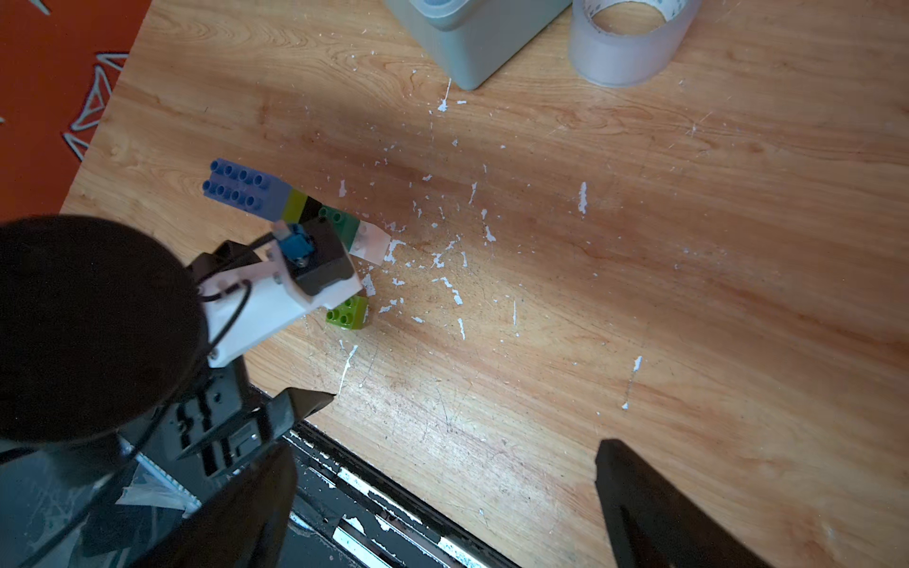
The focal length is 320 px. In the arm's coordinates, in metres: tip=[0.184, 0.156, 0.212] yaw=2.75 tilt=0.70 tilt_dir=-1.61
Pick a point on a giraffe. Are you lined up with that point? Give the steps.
Giraffe: at (295, 207)
Spot straight below the gripper: (507, 380)
Gap right in the picture ≈ -0.166 m
Gap up in the picture ≈ 0.134 m
Picture right, in the arm's axes = (cos(yaw), sin(yaw)) = (cos(2.75), sin(2.75)) = (-0.924, 0.382)
Picture up, in the arm's axes = (-sin(yaw), cos(yaw)) = (-0.382, -0.924)
Move = gap right × picture right + gap up × picture up = -0.166 × (-0.924, 0.382) + 0.134 × (-0.382, -0.924) = (0.102, -0.187) m
Goal = tip + move = (0.184, 0.156) + (0.102, -0.187) = (0.286, -0.031) m
Length of the move = √(0.102² + (-0.187)²) = 0.213 m
Lined up (within 0.02 m)? 0.213 ≥ 0.02, so no
